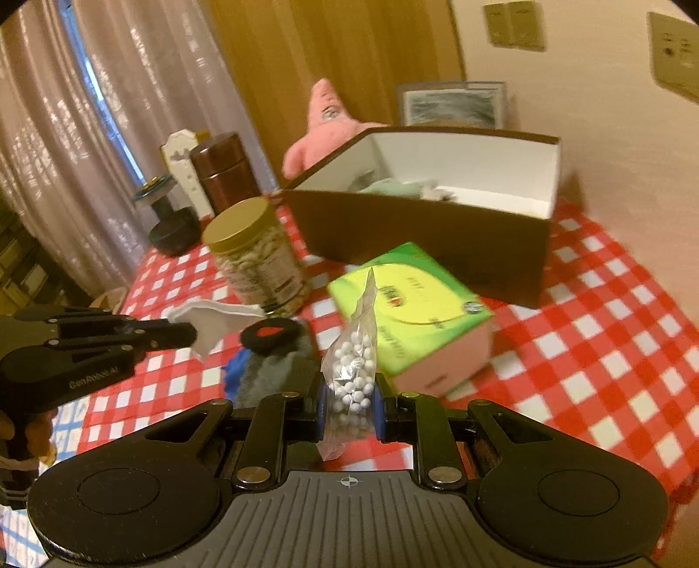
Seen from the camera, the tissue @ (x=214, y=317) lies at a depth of 0.232m.
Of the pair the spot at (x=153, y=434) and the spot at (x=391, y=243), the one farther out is the spot at (x=391, y=243).
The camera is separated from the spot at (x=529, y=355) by 0.286m.
